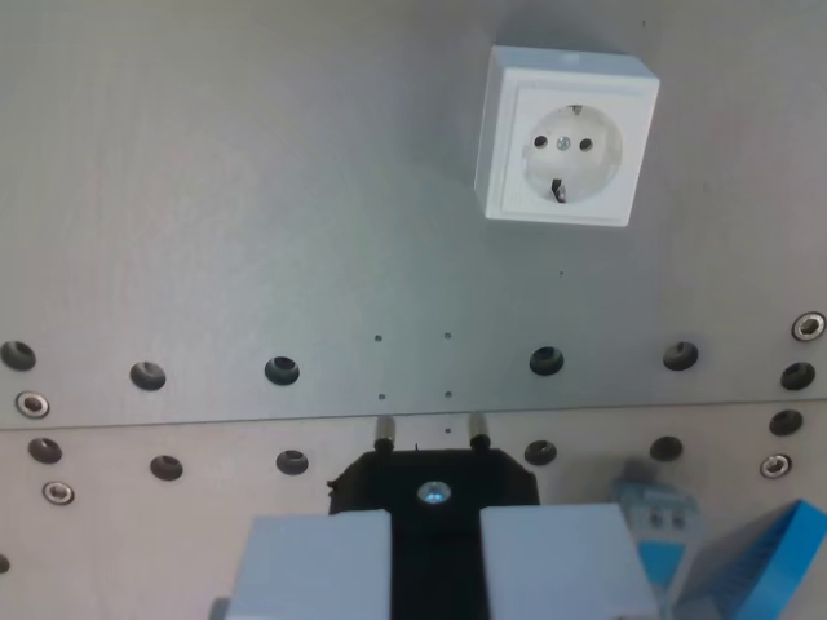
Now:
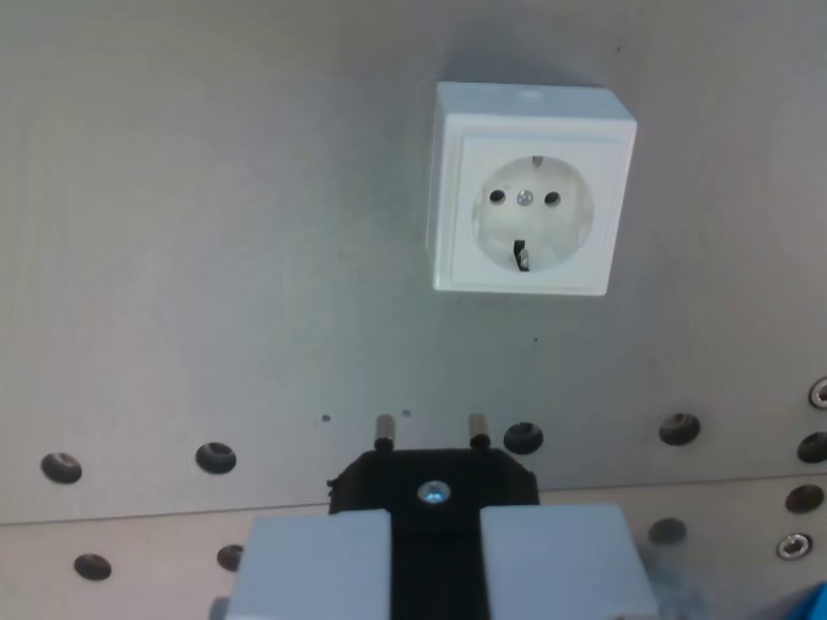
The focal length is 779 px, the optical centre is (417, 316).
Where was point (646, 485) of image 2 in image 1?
[650, 406]
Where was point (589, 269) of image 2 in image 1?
[615, 202]
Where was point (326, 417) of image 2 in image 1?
[378, 337]
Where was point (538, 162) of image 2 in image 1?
[577, 110]
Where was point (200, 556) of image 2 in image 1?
[262, 459]
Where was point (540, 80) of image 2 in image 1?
[577, 47]
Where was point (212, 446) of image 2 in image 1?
[278, 360]
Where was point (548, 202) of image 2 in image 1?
[582, 147]
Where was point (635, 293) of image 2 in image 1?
[648, 234]
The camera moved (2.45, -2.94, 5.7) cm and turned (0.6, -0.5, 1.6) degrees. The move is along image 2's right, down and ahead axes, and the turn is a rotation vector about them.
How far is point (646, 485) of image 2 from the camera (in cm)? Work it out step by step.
Match in image 1: (650, 406)
Lens distortion: small
Corrected for the turn = (650, 406) rotated by (-0.6, 0.5, -1.6) degrees = (660, 408)
Disparity in y = 408 - 485 = -77 px
Pixels from centre = 408 - 316 = 92 px
Depth = (focal length * move down - pixels from centre * move ahead) / disparity = (779 * (-2.94) - 92 * 5.7) / (-77) = (-2290.26 - 524.4) / (-77) = -2814.66 / (-77) = 36.6 cm
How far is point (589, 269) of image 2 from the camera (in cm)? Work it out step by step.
Match in image 1: (615, 202)
Lens distortion: small
Corrected for the turn = (615, 202) rotated by (-0.6, 0.5, -1.6) degrees = (619, 204)
Disparity in y = 204 - 269 = -65 px
Pixels from centre = 204 - 316 = -112 px
Depth = (focal length * move down - pixels from centre * move ahead) / disparity = (779 * (-2.94) - (-112) * 5.7) / (-65) = (-2290.26 - (-638.4)) / (-65) = -1651.86 / (-65) = 25.4 cm
